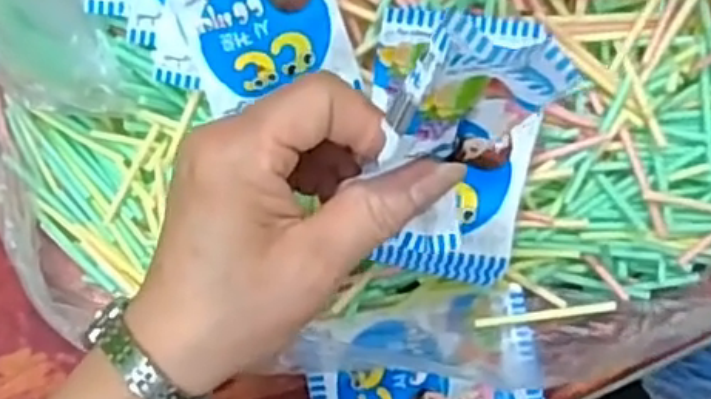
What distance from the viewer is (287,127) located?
0.288 metres

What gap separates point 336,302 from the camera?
0.407 metres

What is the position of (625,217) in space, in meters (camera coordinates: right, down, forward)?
(0.118, 0.008, 0.426)

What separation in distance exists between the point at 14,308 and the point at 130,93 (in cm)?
13.1

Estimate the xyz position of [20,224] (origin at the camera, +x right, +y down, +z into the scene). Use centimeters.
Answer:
(-15.8, 1.2, 41.9)

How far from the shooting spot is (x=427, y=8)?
0.405 metres

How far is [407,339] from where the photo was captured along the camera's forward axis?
42.4 cm

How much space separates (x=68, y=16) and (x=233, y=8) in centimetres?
7.1

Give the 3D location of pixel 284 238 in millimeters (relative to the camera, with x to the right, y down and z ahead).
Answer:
(-23, 12, 296)

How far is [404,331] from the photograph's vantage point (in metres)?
0.424

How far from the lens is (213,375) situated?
298 mm

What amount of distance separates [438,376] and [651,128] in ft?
0.476

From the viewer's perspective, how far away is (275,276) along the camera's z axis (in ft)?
0.957

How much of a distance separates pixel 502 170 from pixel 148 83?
0.157 metres

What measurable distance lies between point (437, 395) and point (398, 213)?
15.5 cm

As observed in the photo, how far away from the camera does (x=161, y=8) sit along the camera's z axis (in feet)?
1.269

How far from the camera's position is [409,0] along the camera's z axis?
405 millimetres
